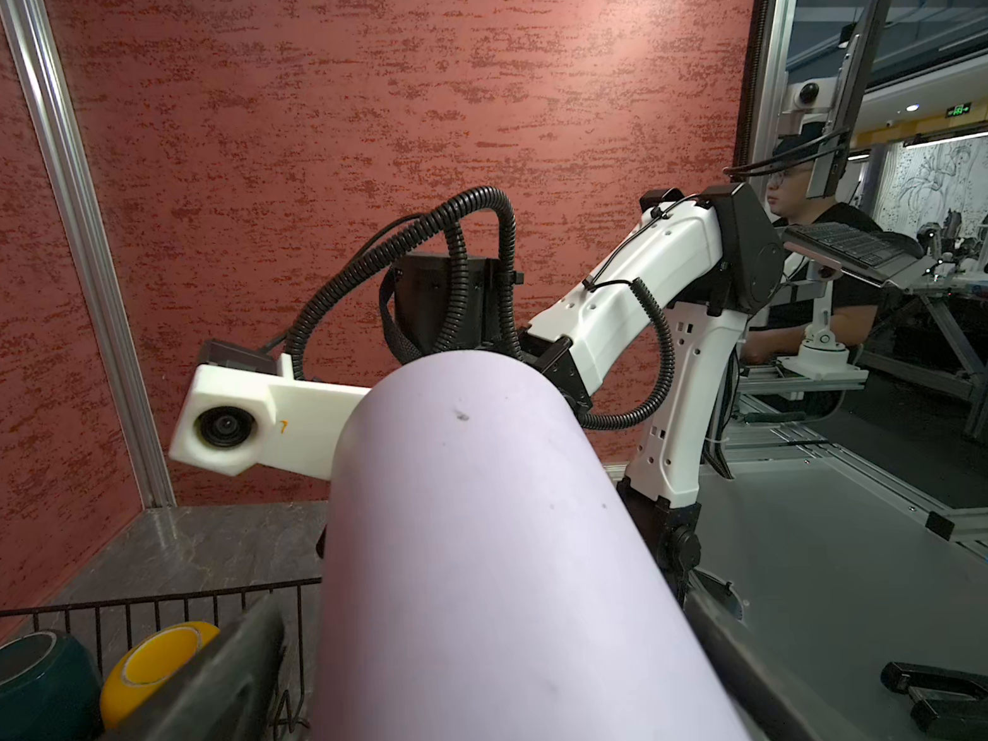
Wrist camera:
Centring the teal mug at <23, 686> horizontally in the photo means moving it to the right.
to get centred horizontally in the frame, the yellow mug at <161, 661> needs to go right.
